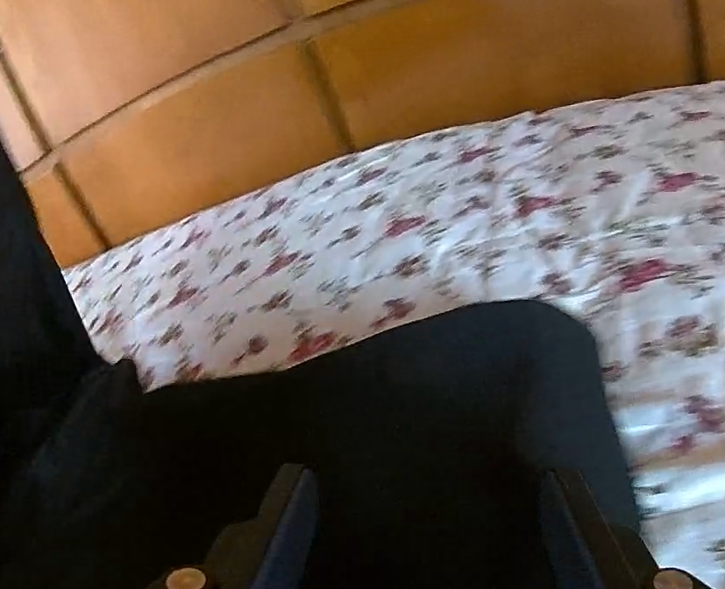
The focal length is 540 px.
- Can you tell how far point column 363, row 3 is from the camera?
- The depth is 49.5 centimeters.
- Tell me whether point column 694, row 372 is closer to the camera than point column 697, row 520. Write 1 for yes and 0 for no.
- 0
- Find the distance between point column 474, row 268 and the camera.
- Approximately 31.9 centimeters.
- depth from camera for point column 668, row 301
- Somewhere near 23.5 centimeters.
